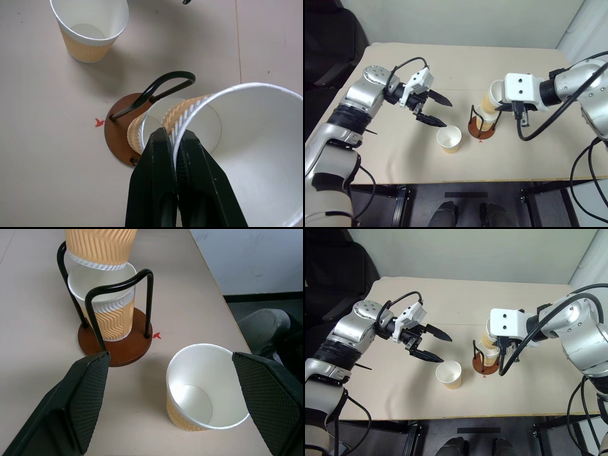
For the log: distance between the surface at (276, 385) and the cup already seated there located at (105, 305), in centimeters?
Answer: I'd say 16.0 cm.
Give the 3D distance separating the surface at (210, 338) and the surface at (188, 337). Measure in centimeters.
Answer: 3.3 cm or so.
Which is closer: the surface at (276, 385), the cup already seated there located at (105, 305)?
Answer: The surface at (276, 385) is closer.
Which object has the greater depth, the surface at (188, 337) or the surface at (275, 389)?
Answer: the surface at (188, 337)
